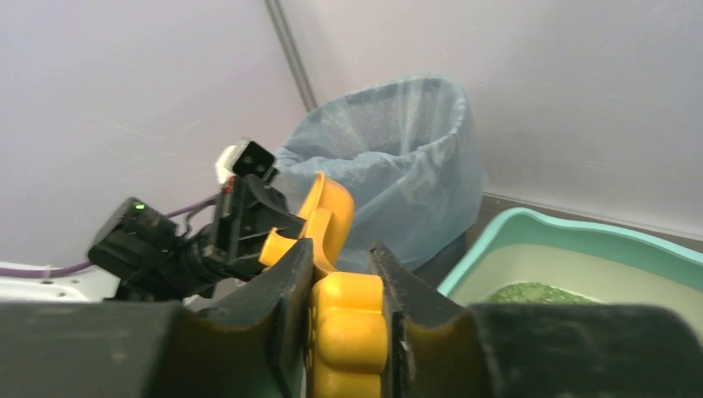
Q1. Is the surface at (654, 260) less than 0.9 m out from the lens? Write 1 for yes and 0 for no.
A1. 1

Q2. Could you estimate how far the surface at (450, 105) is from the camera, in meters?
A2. 0.498 m

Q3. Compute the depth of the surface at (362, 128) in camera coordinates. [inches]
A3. 23.5 in

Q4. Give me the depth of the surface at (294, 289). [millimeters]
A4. 93 mm

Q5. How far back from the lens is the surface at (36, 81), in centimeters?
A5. 58.6 cm

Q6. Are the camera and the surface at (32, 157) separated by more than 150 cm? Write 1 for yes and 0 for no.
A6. 0

